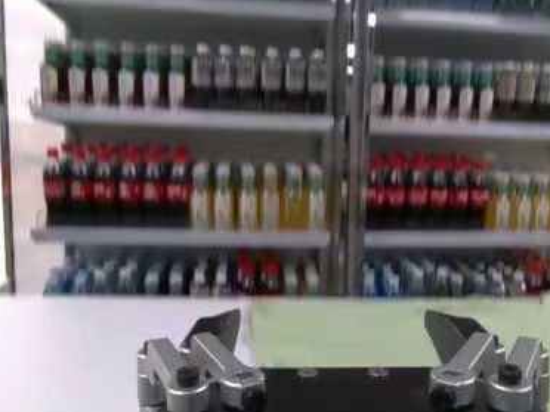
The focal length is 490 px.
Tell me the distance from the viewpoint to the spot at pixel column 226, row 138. Maybe 123.6 centimeters.
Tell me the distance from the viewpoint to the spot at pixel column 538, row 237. Maybe 114.9 centimeters.
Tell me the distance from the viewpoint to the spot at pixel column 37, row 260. Maybe 166.8 centimeters.
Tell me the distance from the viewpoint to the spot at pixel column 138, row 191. Maybe 104.0 centimeters.
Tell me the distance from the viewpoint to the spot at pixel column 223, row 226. Maybe 106.0 centimeters.
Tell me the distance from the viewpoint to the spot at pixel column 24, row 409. Maybe 36.5 centimeters.
